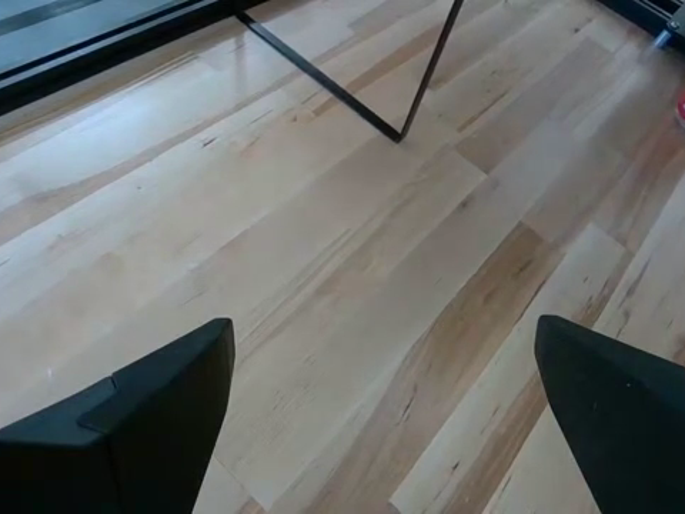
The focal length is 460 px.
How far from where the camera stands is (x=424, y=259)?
0.334 meters

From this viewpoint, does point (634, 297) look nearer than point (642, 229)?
Yes

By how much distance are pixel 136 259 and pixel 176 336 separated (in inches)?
2.33

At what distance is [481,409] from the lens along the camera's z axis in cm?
28.5

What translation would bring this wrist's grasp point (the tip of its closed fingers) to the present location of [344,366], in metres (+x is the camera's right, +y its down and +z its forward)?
(-0.009, 0.047, 0.173)

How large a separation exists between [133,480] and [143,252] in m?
0.252

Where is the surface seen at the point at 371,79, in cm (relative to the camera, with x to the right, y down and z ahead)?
(2.7, -16.3, 42.4)

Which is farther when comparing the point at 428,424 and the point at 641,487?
the point at 428,424

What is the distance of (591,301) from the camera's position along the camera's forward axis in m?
0.343

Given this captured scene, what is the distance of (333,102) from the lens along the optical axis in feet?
1.307

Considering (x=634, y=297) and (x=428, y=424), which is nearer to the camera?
(x=428, y=424)

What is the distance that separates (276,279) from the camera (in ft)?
0.998

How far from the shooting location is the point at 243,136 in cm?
36.1

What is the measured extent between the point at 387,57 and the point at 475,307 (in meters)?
0.263

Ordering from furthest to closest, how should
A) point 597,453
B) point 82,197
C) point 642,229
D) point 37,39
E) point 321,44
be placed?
point 321,44 → point 642,229 → point 37,39 → point 82,197 → point 597,453

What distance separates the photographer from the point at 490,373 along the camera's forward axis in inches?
11.74

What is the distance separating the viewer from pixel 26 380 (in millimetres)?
246

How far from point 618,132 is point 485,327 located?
11.23 inches

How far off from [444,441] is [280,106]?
0.283m

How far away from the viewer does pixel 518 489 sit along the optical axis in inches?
10.41

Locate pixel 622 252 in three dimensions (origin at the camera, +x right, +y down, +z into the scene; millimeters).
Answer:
(230, -4, 374)

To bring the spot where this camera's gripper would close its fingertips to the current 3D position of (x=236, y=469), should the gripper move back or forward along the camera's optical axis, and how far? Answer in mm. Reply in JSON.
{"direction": "forward", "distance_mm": 134}

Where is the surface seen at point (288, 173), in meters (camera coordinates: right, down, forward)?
(-0.040, -0.063, 0.350)

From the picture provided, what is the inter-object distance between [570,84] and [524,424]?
0.367 m

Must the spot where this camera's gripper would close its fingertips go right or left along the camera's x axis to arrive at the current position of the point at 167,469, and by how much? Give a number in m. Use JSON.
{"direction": "left", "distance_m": 0.040}

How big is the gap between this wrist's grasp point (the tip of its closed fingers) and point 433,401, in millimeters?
190

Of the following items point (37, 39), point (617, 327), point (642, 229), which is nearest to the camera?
point (617, 327)
